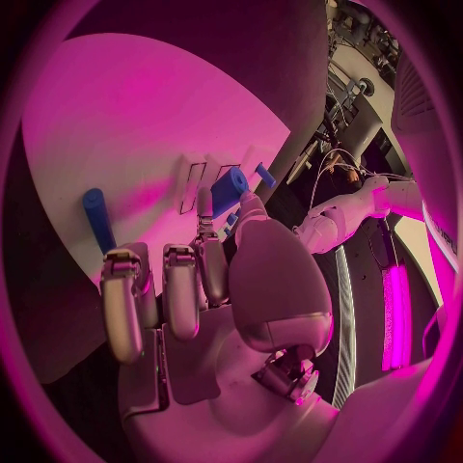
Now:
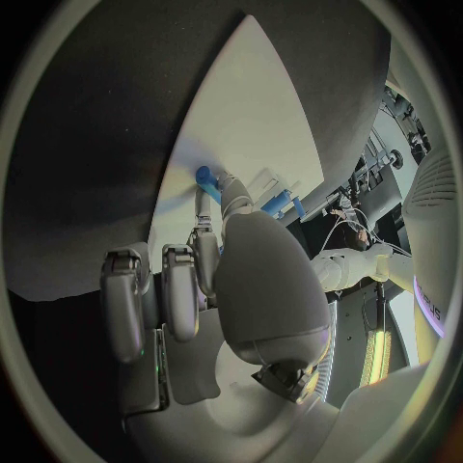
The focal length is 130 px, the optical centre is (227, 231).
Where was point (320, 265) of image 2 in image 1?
[310, 228]
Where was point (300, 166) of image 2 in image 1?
[240, 126]
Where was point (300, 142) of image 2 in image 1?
[214, 95]
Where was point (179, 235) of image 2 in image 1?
hidden
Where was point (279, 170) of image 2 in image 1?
[205, 147]
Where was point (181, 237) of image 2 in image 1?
hidden
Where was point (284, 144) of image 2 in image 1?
[184, 112]
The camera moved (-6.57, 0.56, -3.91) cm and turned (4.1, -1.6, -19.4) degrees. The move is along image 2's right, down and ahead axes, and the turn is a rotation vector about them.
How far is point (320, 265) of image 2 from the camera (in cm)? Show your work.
In image 1: (310, 228)
Lens distortion: too large to triangulate
Depth ≈ 32.5 cm
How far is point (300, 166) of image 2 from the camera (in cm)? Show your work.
In image 1: (240, 126)
Lens distortion: too large to triangulate
Depth ≈ 17.5 cm
